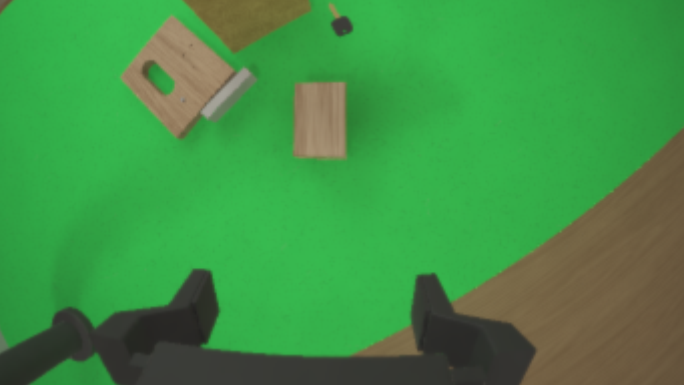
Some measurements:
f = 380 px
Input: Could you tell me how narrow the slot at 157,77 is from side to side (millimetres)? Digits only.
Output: 26
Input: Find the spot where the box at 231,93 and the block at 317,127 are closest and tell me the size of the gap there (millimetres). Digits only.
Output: 60
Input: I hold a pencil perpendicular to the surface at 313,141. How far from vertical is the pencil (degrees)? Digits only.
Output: 0
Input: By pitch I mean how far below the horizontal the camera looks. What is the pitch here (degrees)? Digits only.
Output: 87
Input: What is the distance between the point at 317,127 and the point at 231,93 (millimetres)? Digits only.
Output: 119
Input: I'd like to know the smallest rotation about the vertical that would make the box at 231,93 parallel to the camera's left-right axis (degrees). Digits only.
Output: 44
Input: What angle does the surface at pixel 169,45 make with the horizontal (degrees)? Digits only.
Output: 0
